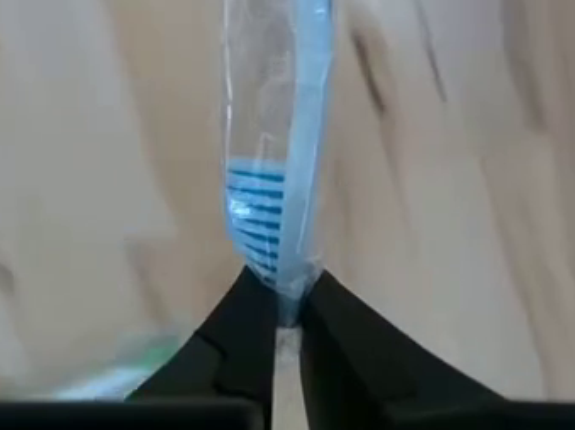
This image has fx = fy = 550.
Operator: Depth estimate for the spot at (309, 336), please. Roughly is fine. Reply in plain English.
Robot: Somewhere near 86 millimetres.
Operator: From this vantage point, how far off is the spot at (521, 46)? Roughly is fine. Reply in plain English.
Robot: Looks like 182 millimetres.
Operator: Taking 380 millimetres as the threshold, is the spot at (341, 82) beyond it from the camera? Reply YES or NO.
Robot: NO
